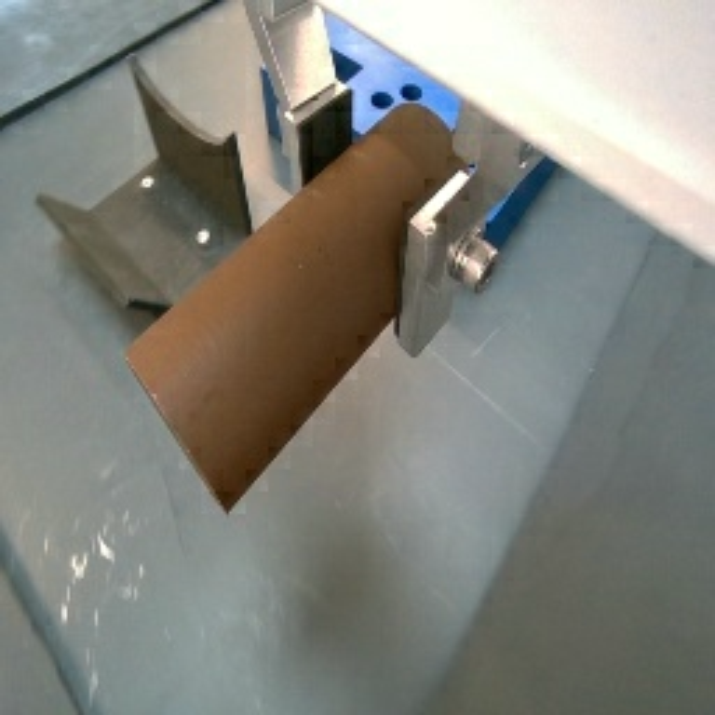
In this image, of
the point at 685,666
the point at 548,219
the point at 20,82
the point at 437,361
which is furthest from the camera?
the point at 20,82

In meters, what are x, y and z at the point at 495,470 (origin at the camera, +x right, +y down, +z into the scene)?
(0.091, 0.053, 0.269)

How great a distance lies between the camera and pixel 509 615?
213 mm

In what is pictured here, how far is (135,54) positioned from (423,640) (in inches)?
20.52

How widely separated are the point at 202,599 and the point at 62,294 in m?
0.215

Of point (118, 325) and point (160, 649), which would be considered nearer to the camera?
point (160, 649)

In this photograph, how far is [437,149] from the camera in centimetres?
12.5

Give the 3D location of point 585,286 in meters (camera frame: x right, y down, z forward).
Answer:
(0.181, -0.041, 0.333)

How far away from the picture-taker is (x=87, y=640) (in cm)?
22.8

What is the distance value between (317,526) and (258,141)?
0.285 metres

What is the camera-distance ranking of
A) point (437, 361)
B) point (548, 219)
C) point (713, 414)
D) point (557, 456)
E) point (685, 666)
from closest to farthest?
point (685, 666), point (713, 414), point (557, 456), point (437, 361), point (548, 219)

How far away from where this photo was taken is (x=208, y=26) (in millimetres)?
503

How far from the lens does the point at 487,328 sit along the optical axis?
0.316 m

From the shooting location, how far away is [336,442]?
0.277 meters

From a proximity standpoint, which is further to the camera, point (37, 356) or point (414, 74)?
point (414, 74)

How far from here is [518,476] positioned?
0.267 meters

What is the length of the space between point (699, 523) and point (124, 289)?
0.327m

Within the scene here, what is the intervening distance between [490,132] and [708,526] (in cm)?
17.1

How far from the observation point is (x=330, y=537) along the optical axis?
25.1 centimetres

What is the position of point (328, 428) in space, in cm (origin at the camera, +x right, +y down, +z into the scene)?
(-1.4, 3.4, 28.2)

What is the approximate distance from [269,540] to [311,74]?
0.192m

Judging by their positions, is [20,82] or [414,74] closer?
[414,74]

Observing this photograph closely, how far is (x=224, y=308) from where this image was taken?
0.332ft
